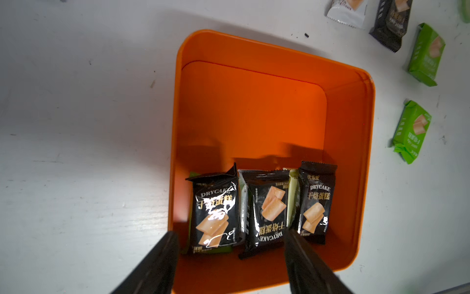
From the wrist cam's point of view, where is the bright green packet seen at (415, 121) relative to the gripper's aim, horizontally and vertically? 277 millimetres to the right and 3 millimetres up.
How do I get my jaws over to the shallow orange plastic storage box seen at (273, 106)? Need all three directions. 47 millimetres to the right, 38 millimetres up and 128 millimetres forward.
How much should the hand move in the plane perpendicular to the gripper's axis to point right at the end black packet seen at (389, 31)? 213 millimetres to the right and 115 millimetres up.
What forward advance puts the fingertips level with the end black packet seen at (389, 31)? 201 millimetres.
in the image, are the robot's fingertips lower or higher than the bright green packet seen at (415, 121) Lower.
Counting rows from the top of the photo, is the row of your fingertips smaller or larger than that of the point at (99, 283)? Smaller.
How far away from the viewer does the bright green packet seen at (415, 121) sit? 249 millimetres.
